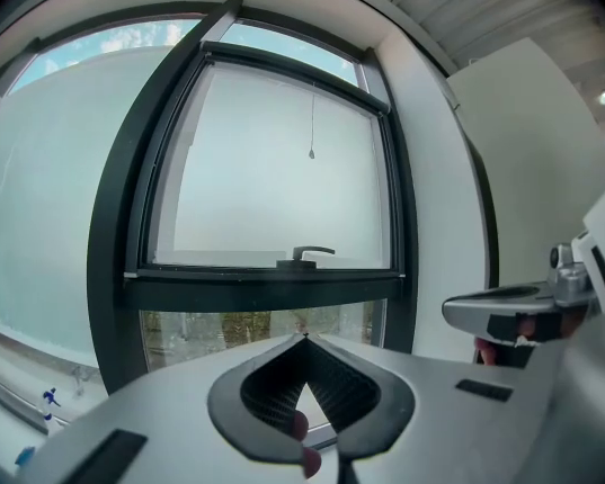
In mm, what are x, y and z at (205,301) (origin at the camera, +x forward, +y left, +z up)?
(346, 223, -133)

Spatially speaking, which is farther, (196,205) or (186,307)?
(196,205)

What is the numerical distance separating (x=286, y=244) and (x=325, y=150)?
1.311 feet

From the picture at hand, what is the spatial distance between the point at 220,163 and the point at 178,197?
6.05 inches

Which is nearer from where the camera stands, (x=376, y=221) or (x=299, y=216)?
(x=299, y=216)

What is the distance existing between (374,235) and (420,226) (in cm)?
19.0

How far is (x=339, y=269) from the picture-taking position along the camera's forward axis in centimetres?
50.4

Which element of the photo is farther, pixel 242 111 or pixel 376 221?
pixel 376 221

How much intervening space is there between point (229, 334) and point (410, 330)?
2.140 feet

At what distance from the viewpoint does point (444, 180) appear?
0.501 metres

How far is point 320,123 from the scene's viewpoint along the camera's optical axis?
2.051ft

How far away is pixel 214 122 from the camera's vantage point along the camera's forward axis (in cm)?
45.7

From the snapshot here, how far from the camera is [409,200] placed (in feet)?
2.000

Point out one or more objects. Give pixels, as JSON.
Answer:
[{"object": "cord", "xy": [311, 154]}]

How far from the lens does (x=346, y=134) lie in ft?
2.214

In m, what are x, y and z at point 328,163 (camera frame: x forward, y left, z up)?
(0.613, -0.097, 0.297)

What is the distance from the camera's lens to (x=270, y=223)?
1.639 ft

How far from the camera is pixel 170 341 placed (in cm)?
36.2
